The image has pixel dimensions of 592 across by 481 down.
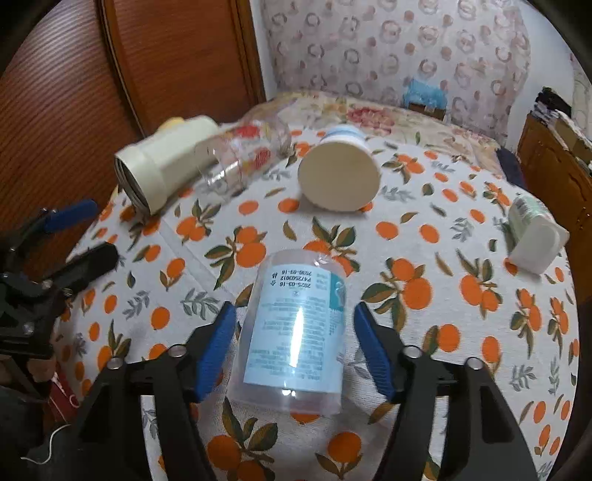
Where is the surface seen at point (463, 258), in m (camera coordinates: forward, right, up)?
(0.163, 0.151, -0.008)

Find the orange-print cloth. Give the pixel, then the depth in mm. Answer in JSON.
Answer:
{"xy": [425, 314], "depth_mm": 142}

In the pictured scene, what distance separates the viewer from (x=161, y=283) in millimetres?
183

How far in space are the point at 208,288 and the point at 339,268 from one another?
0.111 m

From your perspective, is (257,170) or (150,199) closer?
(150,199)

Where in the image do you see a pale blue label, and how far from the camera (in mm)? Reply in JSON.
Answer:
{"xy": [296, 325], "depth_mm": 95}

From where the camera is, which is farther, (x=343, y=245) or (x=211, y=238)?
(x=211, y=238)

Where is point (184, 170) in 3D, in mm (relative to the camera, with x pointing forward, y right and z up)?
(237, -130, 93)

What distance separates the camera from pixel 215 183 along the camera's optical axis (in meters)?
0.262

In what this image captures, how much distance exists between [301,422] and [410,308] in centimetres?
10.8

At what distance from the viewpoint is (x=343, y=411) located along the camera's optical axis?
112 mm

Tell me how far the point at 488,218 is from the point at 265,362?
26.4 centimetres

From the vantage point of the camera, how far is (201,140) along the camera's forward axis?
241 mm

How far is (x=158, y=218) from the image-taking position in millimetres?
238

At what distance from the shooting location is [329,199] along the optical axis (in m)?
0.201

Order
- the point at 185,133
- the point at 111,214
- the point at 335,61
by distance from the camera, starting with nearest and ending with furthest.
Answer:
the point at 185,133 → the point at 111,214 → the point at 335,61

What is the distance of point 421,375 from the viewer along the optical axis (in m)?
0.059

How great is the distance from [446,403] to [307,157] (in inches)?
8.47

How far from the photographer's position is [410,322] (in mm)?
141
